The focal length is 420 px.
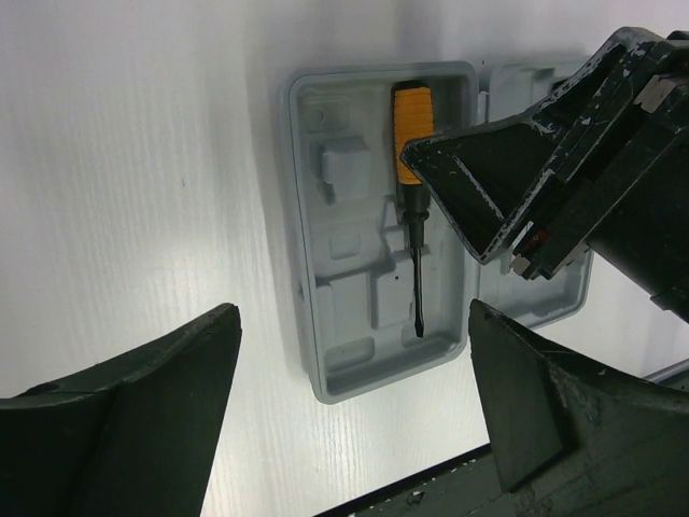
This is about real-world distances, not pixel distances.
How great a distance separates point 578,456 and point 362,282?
0.651 ft

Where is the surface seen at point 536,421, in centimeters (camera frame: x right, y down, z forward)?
(4.1, 3.6, 9.3)

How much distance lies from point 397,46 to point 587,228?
0.499ft

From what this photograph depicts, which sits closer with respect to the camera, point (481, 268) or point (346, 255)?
point (346, 255)

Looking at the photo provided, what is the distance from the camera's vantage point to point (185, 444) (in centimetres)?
10.2

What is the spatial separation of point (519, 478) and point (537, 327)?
0.283 m

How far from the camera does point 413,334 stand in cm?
30.4

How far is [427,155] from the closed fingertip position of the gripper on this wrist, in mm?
103

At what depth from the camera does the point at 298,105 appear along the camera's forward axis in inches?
8.79

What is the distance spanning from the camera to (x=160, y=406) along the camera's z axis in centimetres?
8.9

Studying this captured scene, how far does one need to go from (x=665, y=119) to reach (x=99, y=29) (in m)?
0.218

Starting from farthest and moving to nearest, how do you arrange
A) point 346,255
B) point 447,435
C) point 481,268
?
point 447,435 > point 481,268 > point 346,255

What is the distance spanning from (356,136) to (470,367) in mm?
220

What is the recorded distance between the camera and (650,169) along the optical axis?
5.30 inches

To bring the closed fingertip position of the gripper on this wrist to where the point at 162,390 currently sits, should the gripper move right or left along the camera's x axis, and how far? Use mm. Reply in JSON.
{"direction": "left", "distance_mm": 41}

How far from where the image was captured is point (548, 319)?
35.6 cm

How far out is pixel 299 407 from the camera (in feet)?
0.950

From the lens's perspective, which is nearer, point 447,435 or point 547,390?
point 547,390

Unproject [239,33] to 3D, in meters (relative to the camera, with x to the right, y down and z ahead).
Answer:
(-0.054, -0.110, 0.203)

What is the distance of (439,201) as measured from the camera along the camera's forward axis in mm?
213

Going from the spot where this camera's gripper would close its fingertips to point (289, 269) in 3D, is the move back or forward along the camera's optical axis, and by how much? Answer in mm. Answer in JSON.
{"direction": "forward", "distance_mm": 104}

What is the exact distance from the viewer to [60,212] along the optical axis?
194mm

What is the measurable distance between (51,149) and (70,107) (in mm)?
21

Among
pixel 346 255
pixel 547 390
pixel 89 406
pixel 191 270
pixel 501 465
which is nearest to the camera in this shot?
pixel 89 406

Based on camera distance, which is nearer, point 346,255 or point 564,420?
point 564,420

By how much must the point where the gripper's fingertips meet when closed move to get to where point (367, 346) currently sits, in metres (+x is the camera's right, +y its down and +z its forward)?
(0.011, 0.040, 0.139)

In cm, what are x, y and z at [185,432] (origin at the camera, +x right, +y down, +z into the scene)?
(-4.0, 4.2, 10.2)
